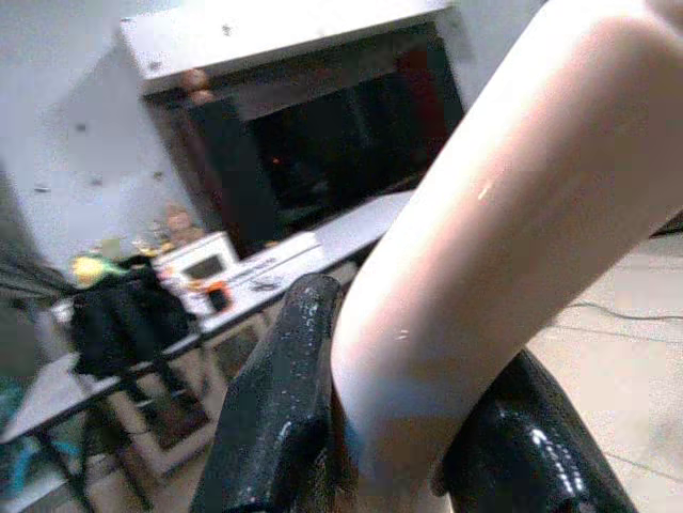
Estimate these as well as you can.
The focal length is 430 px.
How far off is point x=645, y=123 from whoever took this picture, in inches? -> 2.1 in.
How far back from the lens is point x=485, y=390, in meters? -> 0.061 m.
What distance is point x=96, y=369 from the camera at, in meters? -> 1.019 m.
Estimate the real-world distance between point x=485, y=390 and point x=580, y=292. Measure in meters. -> 0.019 m.
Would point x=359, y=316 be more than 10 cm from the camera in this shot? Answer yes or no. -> No.
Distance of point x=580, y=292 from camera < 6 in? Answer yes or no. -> Yes.
